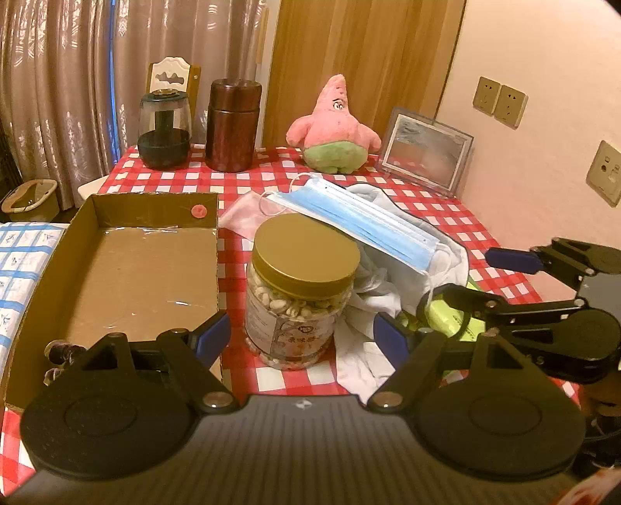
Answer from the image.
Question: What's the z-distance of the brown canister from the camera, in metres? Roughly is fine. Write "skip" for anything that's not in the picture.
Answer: 0.54m

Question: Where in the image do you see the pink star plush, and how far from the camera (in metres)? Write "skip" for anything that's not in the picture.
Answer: (335, 128), 0.59m

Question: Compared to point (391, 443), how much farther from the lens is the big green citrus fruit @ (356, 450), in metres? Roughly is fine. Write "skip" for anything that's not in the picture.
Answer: skip

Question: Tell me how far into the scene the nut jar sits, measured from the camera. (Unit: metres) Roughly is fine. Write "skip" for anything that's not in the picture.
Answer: 0.22m

